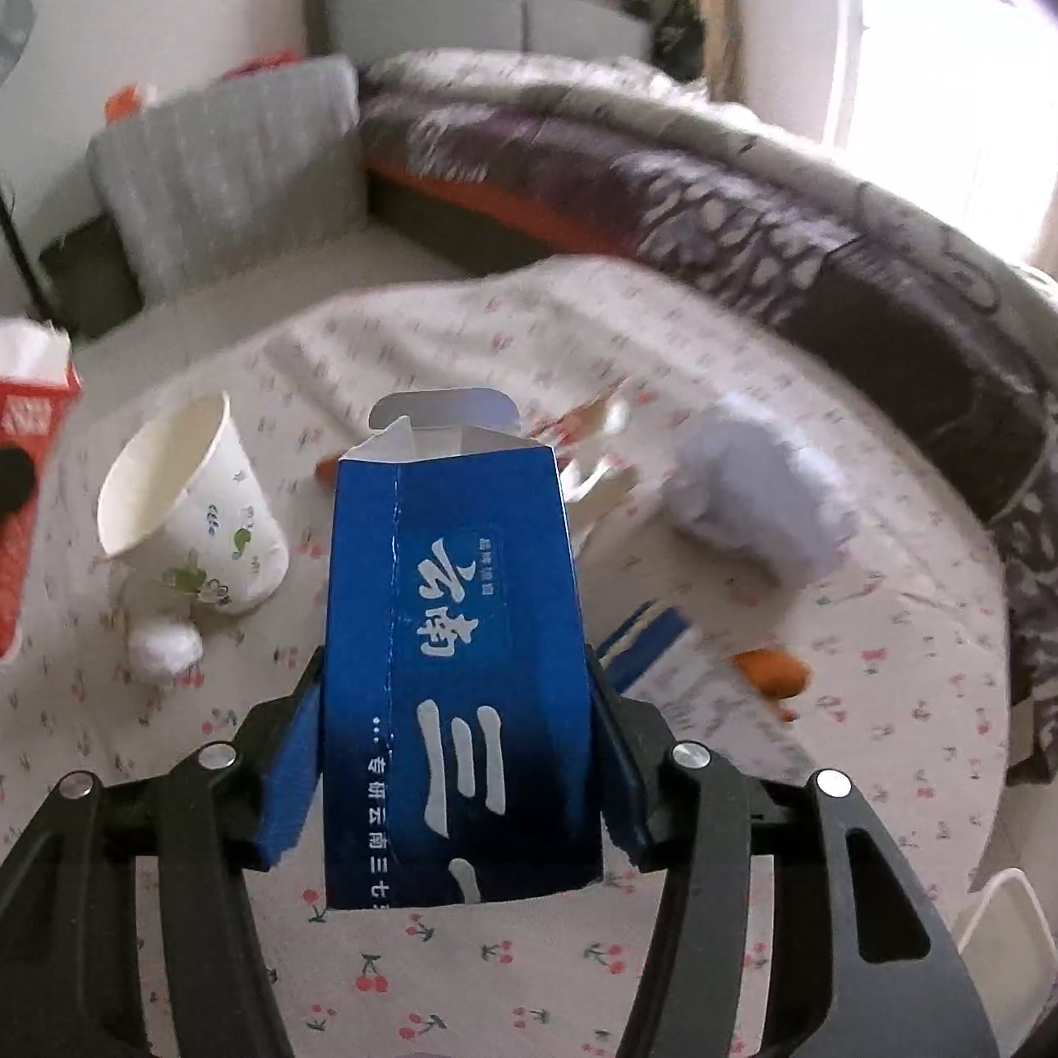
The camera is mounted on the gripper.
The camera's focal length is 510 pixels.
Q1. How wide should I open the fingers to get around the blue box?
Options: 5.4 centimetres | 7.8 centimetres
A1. 5.4 centimetres

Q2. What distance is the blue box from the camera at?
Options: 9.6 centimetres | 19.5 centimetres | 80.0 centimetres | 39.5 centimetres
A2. 9.6 centimetres

